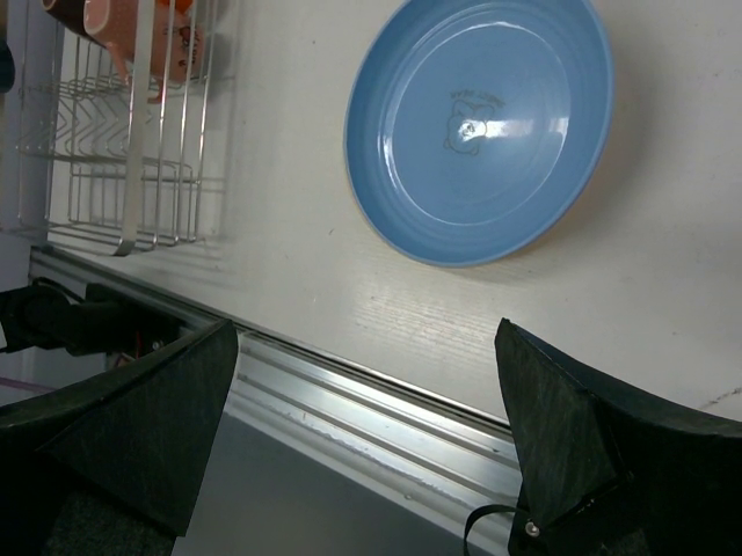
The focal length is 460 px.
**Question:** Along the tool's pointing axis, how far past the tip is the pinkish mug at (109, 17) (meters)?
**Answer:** About 0.348 m along the axis.

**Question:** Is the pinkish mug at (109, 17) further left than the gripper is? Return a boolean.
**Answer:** true

